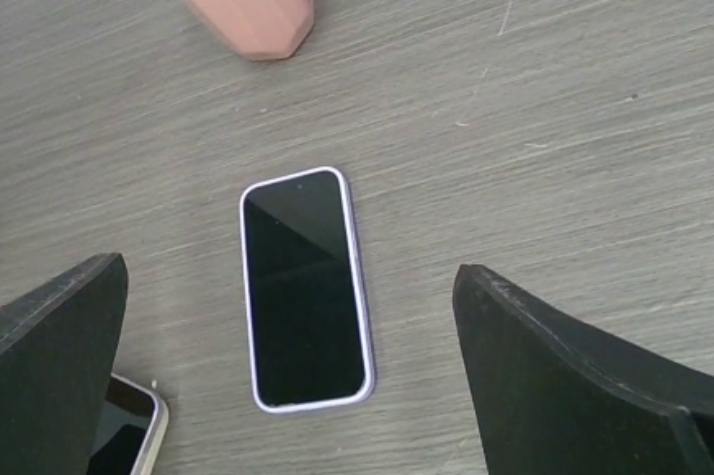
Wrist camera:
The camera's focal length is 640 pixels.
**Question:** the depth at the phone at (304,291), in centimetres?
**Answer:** roughly 39.9 centimeters

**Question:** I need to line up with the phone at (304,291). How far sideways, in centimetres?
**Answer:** right by 0.6 centimeters

